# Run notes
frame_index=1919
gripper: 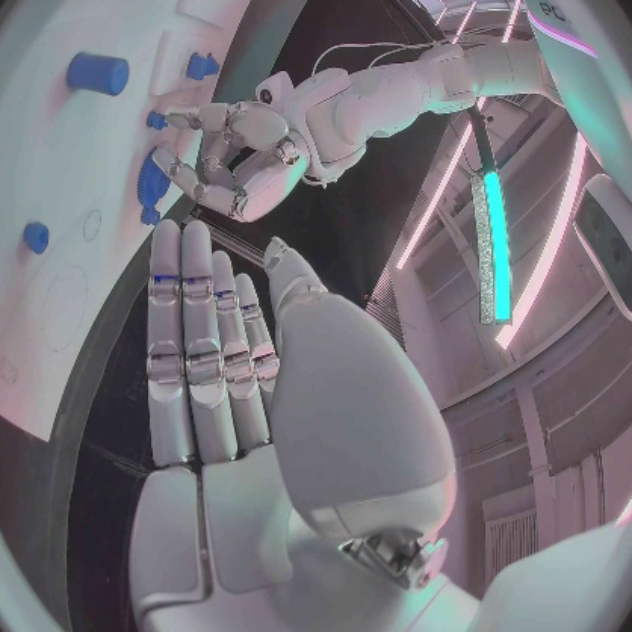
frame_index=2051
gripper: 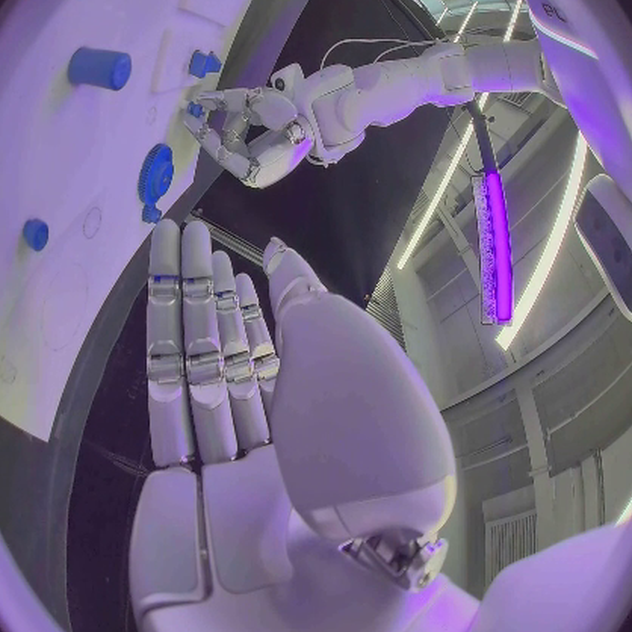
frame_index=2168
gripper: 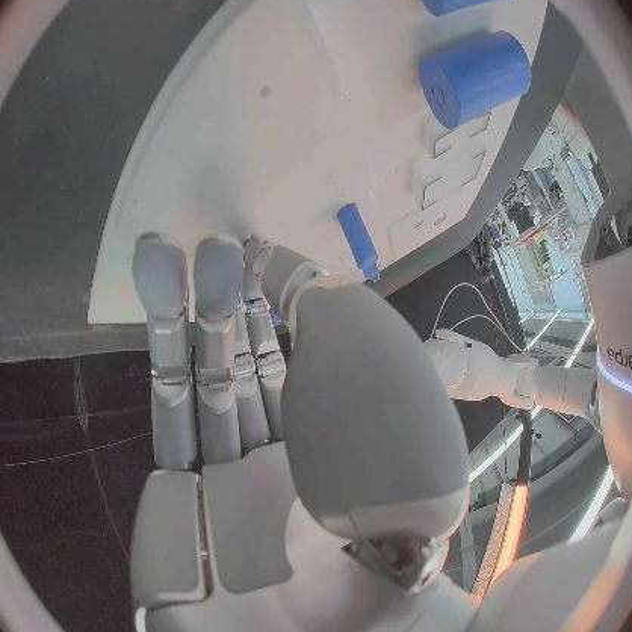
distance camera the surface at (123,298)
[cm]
12 centimetres.

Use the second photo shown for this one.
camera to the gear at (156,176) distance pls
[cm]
17 centimetres.

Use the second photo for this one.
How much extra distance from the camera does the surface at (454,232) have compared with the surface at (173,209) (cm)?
192 centimetres.

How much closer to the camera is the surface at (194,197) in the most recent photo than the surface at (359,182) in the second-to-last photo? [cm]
87 centimetres.

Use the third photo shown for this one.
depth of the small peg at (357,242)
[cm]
14 centimetres.

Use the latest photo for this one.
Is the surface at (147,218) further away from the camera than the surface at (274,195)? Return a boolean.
False

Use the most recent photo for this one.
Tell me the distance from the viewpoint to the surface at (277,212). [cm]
13 centimetres.

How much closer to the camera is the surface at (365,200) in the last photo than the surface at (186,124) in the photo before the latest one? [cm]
3 centimetres.

